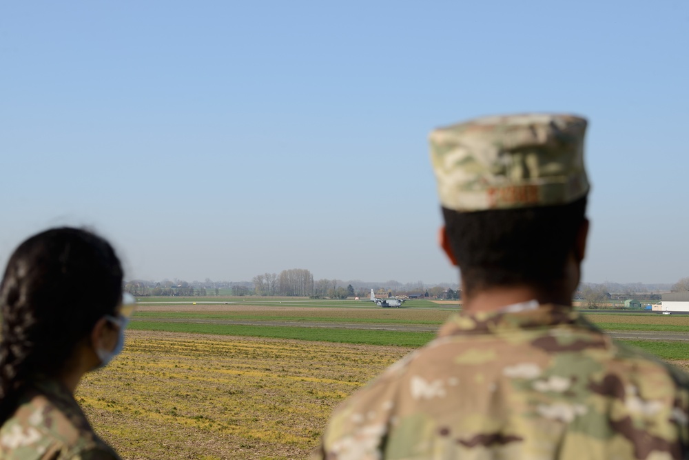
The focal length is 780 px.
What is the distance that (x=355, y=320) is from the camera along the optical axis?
76.1 meters

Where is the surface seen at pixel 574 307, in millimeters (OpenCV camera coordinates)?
(606, 205, 2055)

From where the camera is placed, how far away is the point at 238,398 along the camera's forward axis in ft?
63.7

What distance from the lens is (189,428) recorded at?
49.4ft

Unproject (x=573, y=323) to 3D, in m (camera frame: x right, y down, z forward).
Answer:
(0.56, 0.23, 1.91)

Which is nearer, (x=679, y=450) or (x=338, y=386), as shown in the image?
(x=679, y=450)

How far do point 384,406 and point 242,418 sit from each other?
15.0 metres

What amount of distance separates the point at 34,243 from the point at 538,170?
5.50 ft

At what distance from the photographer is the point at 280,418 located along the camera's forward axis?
16.3m

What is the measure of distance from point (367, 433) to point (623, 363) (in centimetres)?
63

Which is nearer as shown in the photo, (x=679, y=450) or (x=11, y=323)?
(x=679, y=450)

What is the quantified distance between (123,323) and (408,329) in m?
56.2

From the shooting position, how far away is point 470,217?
198 cm

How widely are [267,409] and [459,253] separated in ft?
53.4

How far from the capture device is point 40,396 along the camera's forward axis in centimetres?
253

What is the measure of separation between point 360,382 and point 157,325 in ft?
139

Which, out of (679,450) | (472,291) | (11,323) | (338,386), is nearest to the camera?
(679,450)

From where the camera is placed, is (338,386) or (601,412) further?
(338,386)

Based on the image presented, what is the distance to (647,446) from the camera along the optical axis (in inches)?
68.1

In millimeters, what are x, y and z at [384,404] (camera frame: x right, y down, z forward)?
(100, 432, 1929)

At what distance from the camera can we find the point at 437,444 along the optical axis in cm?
182

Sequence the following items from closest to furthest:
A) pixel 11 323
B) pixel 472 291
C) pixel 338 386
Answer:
pixel 472 291 < pixel 11 323 < pixel 338 386

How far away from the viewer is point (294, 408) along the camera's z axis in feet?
58.3
